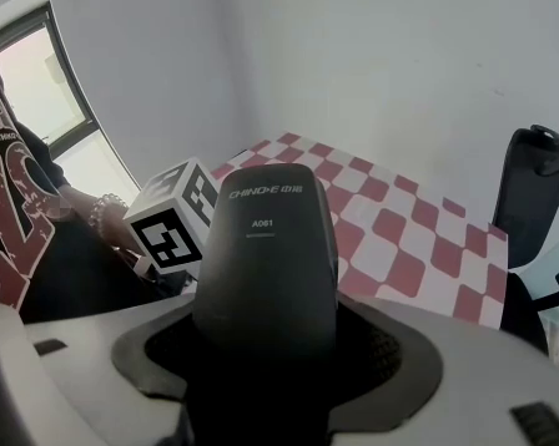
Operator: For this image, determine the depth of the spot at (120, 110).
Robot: Approximately 32.6 inches.
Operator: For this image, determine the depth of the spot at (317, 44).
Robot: Approximately 28.4 inches.
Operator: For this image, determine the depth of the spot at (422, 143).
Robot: Approximately 30.6 inches.
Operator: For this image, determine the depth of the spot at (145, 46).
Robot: Approximately 27.1 inches.
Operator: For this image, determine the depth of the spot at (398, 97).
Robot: Approximately 27.6 inches.
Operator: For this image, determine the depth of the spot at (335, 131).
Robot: Approximately 41.8 inches.
